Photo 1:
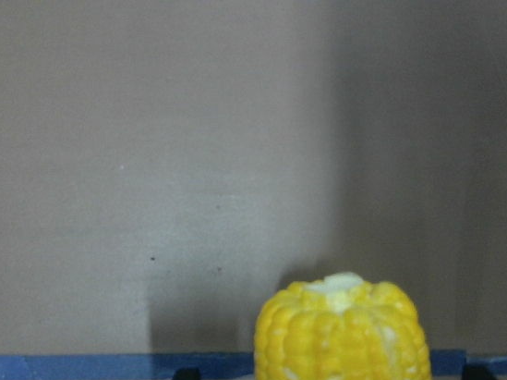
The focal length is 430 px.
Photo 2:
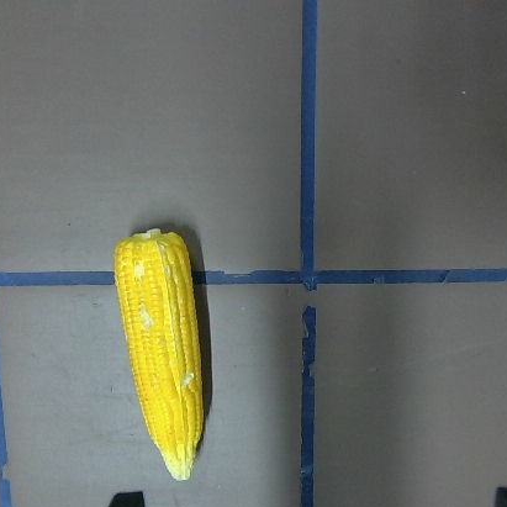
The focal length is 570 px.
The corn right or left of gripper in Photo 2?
left
